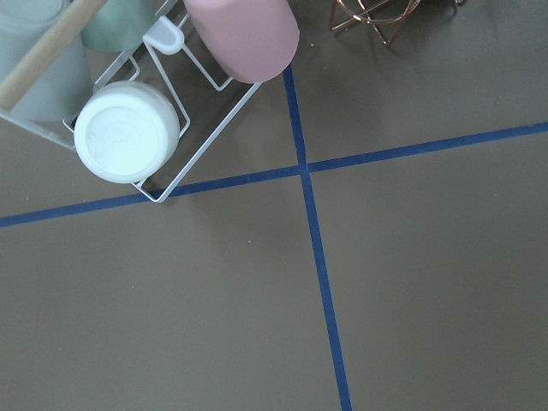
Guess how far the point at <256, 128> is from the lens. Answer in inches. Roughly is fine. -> approx. 16 in
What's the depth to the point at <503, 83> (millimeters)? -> approx. 410 mm
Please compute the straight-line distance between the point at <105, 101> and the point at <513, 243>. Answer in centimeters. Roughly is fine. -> approx. 39 cm
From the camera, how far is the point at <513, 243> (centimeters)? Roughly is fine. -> approx. 40 cm
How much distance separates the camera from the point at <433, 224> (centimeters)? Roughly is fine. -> approx. 40 cm
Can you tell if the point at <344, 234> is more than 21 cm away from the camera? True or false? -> true
